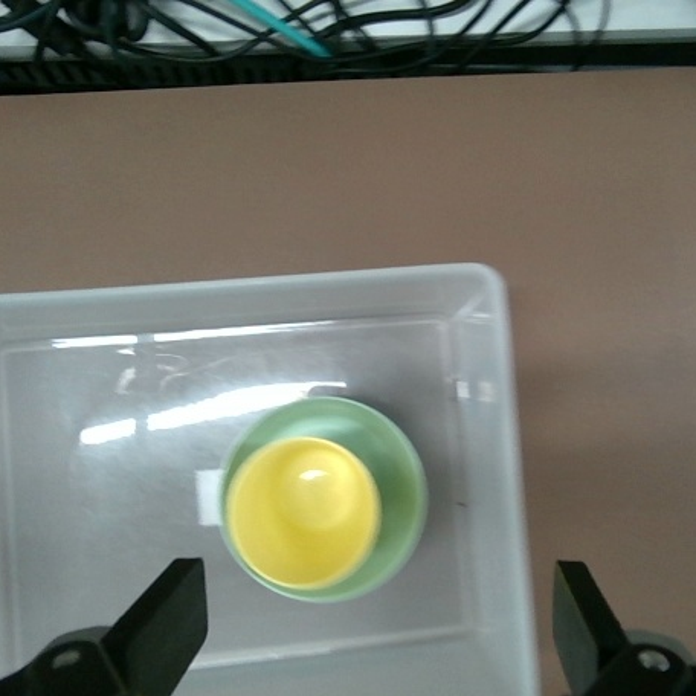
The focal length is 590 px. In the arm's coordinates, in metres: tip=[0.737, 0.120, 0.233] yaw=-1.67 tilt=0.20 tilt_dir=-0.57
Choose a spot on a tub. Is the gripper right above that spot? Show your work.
Tub: at (502, 397)
Going straight down, the gripper lands at: (373, 517)
Gap right in the picture: about 0.067 m
Gap up in the picture: about 0.060 m
Picture right, in the arm's axes = (cos(yaw), sin(yaw)) = (cos(-1.67), sin(-1.67)) = (-0.099, -0.995)
Picture up, in the arm's axes = (-sin(yaw), cos(yaw)) = (0.995, -0.099)
Move = gap right * picture right + gap up * picture up = 0.067 * (-0.099, -0.995) + 0.060 * (0.995, -0.099) = (0.053, -0.073) m
Target = tip + move = (0.737, 0.120) + (0.053, -0.073) = (0.790, 0.047) m
Length of the move = sqrt(0.053^2 + (-0.073)^2) = 0.090 m
Lined up (within 0.02 m)? 0.090 >= 0.02, so no
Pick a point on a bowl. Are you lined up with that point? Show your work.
Bowl: at (400, 489)
Going straight down, the gripper lands at: (373, 517)
Gap right in the picture: about 0.016 m
Gap up in the picture: about 0.010 m
Picture right, in the arm's axes = (cos(yaw), sin(yaw)) = (cos(-1.67), sin(-1.67)) = (-0.099, -0.995)
Picture up, in the arm's axes = (-sin(yaw), cos(yaw)) = (0.995, -0.099)
Move = gap right * picture right + gap up * picture up = 0.016 * (-0.099, -0.995) + 0.010 * (0.995, -0.099) = (0.008, -0.017) m
Target = tip + move = (0.737, 0.120) + (0.008, -0.017) = (0.745, 0.103) m
Length of the move = sqrt(0.008^2 + (-0.017)^2) = 0.019 m
Lined up (within 0.02 m)? 0.019 < 0.02, so yes
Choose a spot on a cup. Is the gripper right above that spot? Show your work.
Cup: at (304, 512)
Going straight down, the gripper lands at: (373, 517)
Gap right in the picture: about -0.040 m
Gap up in the picture: about -0.002 m
Picture right, in the arm's axes = (cos(yaw), sin(yaw)) = (cos(-1.67), sin(-1.67)) = (-0.099, -0.995)
Picture up, in the arm's axes = (-sin(yaw), cos(yaw)) = (0.995, -0.099)
Move = gap right * picture right + gap up * picture up = -0.040 * (-0.099, -0.995) + (-0.002) * (0.995, -0.099) = (0.002, 0.040) m
Target = tip + move = (0.737, 0.120) + (0.002, 0.040) = (0.739, 0.160) m
Length of the move = sqrt(0.002^2 + 0.040^2) = 0.040 m
Lined up (within 0.02 m)? 0.040 >= 0.02, so no
